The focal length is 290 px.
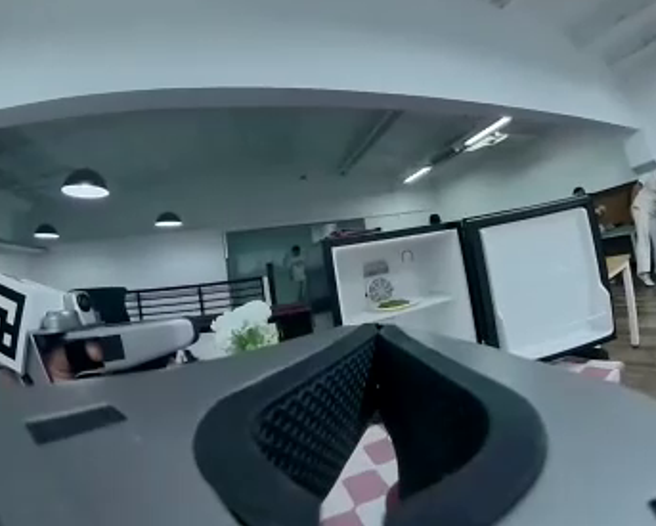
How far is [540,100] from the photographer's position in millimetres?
1904

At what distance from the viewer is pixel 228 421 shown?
6.1cm

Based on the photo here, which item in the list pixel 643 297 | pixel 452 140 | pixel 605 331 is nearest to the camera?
pixel 605 331

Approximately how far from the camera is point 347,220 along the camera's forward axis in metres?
5.321

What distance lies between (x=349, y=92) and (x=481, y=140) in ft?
12.955

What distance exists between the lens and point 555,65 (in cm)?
200.4

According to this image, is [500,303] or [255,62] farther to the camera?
[255,62]

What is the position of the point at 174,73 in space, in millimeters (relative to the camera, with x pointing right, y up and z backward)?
(-885, 968, -1308)

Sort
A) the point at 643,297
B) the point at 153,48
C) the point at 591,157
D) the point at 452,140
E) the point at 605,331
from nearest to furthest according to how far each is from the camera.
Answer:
the point at 605,331 < the point at 153,48 < the point at 643,297 < the point at 591,157 < the point at 452,140

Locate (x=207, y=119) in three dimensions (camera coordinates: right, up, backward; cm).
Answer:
(-153.2, 166.0, -319.1)

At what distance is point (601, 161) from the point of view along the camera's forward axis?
3.084 m

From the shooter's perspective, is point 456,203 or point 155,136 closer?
point 155,136

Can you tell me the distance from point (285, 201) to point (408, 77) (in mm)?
3980

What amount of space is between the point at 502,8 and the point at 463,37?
87.6cm

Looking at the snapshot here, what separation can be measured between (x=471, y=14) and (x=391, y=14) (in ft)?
3.042

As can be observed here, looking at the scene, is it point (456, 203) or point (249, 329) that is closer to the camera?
point (249, 329)

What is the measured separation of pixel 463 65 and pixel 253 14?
1602 millimetres

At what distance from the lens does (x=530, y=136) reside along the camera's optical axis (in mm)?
4075

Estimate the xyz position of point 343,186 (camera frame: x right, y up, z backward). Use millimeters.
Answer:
(270, 1439, -5370)

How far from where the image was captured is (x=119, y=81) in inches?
48.93

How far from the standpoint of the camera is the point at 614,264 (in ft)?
5.065

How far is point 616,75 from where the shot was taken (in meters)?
2.348

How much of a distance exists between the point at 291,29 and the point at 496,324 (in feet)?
6.249
